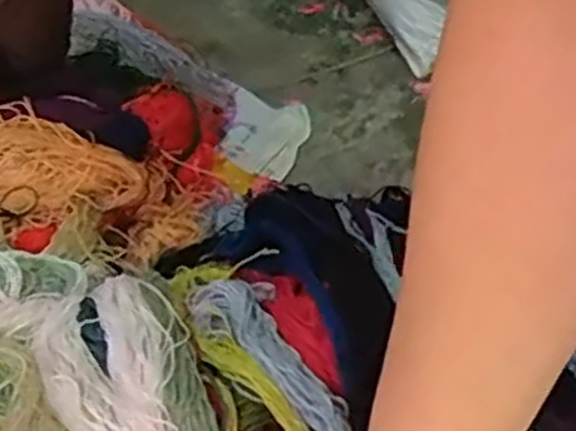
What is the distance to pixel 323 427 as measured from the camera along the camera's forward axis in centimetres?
41.2

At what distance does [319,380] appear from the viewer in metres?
0.43

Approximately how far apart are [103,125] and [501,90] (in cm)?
35.8

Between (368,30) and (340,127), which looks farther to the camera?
(368,30)

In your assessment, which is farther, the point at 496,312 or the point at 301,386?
the point at 301,386

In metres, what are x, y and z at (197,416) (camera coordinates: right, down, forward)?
(-0.045, 0.099, 0.410)

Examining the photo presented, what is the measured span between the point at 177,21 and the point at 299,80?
28.9 cm

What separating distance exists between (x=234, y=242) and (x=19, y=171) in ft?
0.49

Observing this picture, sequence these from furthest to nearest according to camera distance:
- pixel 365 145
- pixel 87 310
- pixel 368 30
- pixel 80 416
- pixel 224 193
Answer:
pixel 368 30 → pixel 365 145 → pixel 224 193 → pixel 87 310 → pixel 80 416

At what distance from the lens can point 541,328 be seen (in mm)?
309

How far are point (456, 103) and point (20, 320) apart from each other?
11.67 inches

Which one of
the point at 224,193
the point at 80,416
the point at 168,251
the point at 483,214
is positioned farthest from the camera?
the point at 224,193

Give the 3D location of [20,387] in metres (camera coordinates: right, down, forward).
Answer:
(-0.138, 0.089, 0.424)

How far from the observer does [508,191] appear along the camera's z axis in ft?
0.96

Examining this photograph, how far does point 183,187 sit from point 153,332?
204 millimetres

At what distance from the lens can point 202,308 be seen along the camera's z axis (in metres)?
0.47

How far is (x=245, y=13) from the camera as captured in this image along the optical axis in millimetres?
1773

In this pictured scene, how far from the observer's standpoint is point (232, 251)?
1.808 ft

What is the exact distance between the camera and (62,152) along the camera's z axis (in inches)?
21.75

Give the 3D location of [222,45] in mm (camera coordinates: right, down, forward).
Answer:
(-134, -348, 1694)

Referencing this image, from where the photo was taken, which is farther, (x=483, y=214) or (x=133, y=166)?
(x=133, y=166)

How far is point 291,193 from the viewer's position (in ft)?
1.91

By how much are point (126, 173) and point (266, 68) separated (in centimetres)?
112.0
